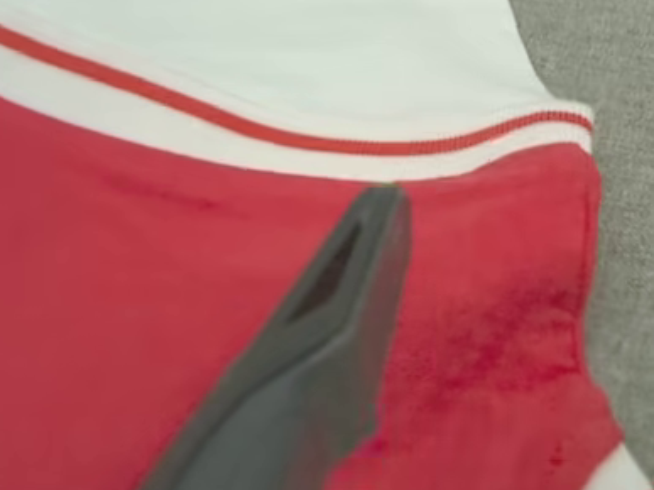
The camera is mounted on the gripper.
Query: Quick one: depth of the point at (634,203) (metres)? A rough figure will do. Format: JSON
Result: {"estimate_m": 0.16}
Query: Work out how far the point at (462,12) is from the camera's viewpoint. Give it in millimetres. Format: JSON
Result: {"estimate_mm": 192}
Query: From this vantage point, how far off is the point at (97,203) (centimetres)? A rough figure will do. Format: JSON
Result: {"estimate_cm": 17}
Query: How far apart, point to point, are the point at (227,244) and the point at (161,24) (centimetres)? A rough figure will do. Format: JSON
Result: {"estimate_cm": 6}
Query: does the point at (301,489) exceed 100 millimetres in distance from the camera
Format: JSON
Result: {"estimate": false}
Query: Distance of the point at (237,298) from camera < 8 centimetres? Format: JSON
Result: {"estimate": false}
